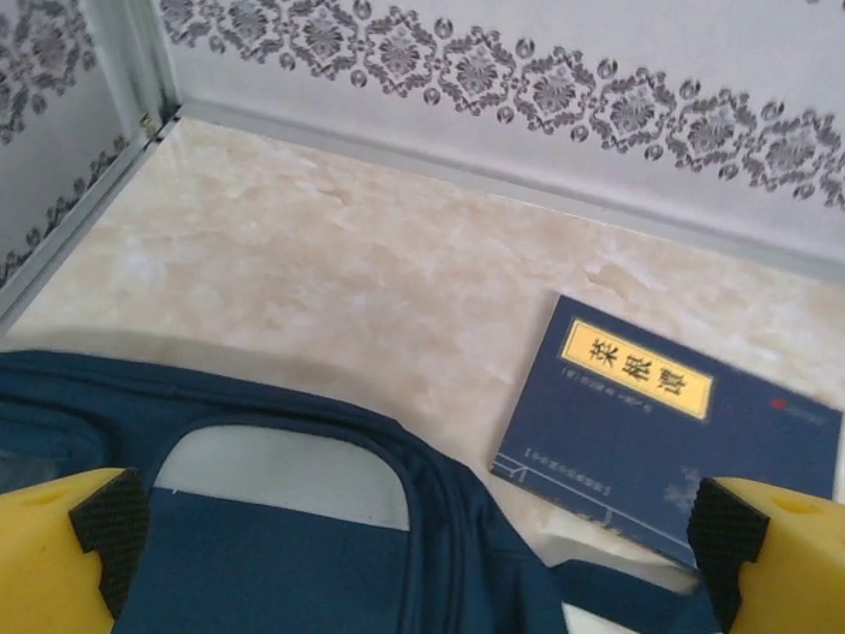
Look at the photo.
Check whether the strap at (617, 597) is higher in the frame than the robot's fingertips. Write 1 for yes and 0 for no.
0.

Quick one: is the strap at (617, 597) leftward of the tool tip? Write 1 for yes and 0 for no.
0

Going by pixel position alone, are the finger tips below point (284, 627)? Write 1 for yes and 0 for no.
0.

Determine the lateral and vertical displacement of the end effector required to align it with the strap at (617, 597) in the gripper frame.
You'd move 10 centimeters to the right and 18 centimeters down.

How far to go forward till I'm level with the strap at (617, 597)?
I'd say 11 centimeters.

